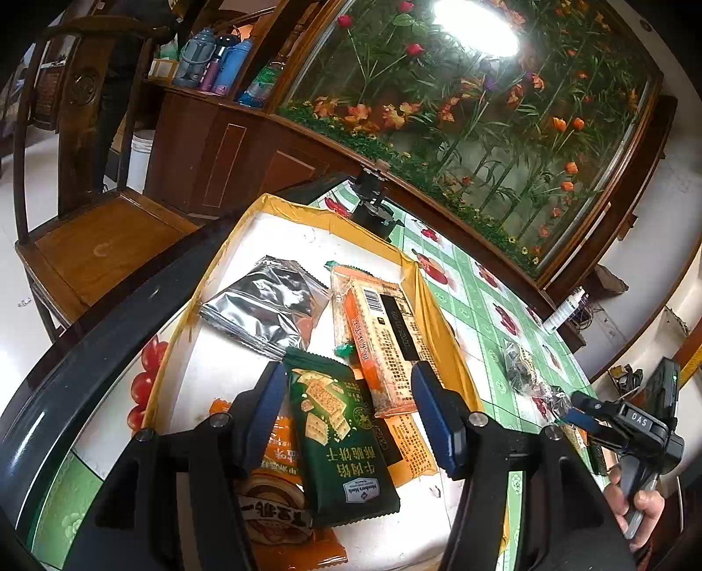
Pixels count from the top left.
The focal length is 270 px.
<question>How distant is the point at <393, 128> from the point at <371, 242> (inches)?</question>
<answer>Looks like 44.5 inches.</answer>
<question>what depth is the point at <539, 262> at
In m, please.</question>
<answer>About 1.330 metres from the camera.</answer>
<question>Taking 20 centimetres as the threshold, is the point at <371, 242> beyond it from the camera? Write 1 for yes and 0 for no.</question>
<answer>1</answer>
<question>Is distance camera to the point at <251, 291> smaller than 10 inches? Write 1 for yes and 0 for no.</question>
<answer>1</answer>
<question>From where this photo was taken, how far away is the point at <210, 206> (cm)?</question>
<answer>Estimated at 133.3 centimetres.</answer>
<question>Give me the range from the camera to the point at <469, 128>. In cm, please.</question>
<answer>About 105.4 centimetres.</answer>
